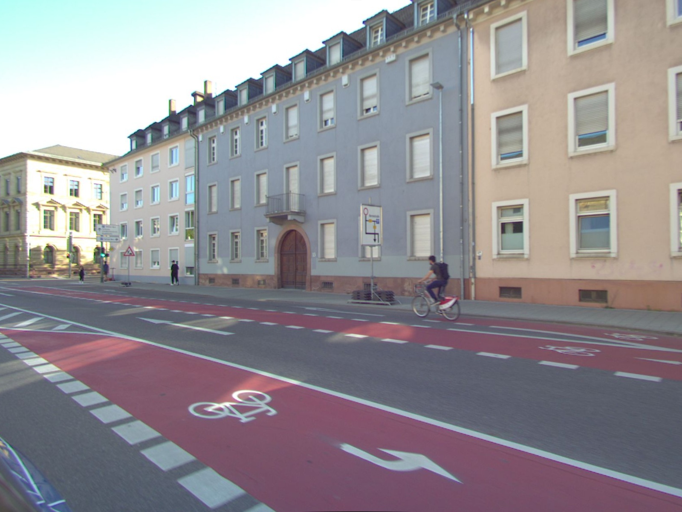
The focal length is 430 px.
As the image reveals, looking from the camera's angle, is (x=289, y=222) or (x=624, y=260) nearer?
(x=624, y=260)

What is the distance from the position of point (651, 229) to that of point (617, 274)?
1622 mm

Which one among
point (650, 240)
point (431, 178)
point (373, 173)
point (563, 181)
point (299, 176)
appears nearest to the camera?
point (650, 240)

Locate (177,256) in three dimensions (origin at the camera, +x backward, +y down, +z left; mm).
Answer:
(-34095, 44, 12865)

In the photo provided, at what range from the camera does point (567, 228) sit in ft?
47.0

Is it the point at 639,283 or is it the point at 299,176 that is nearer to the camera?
the point at 639,283

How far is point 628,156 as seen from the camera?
1305 cm

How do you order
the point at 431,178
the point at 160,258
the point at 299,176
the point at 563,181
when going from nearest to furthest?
the point at 563,181, the point at 431,178, the point at 299,176, the point at 160,258

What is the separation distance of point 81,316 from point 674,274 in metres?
17.4

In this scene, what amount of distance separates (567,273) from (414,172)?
766cm

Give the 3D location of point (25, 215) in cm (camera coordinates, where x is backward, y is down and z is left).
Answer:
(-5952, -537, 4270)

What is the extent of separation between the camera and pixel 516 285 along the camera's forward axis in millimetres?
15487

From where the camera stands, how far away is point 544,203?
14.8 metres

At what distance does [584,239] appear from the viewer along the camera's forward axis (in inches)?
557

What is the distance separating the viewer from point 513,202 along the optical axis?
15620 millimetres

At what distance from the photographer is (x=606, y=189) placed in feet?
44.2

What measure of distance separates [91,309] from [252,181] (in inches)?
553

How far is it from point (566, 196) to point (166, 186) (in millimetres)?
30631

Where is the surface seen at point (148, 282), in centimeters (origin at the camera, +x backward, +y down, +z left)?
(-3720, 221, 1650)

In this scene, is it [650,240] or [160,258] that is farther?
[160,258]

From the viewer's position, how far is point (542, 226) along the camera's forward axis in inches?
586

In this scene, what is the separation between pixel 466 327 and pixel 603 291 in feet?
21.7

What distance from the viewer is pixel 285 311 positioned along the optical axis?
14.2 m
